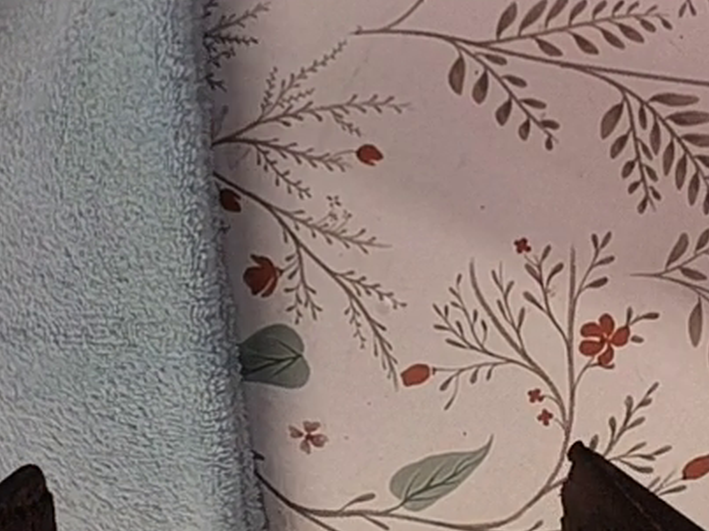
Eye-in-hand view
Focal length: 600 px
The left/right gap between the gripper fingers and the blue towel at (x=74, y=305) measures 80 mm left.
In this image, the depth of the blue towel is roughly 197 mm.
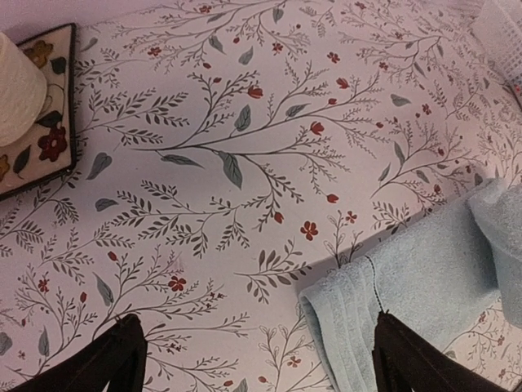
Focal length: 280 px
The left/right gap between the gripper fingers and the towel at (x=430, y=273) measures 187 mm right.
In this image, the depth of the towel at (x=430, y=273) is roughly 256 mm.
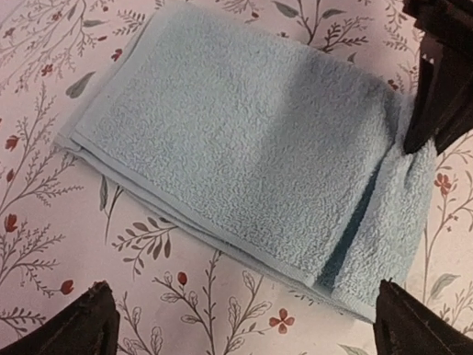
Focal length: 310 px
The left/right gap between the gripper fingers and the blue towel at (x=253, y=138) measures 4 mm right.
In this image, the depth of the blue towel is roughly 213 mm.
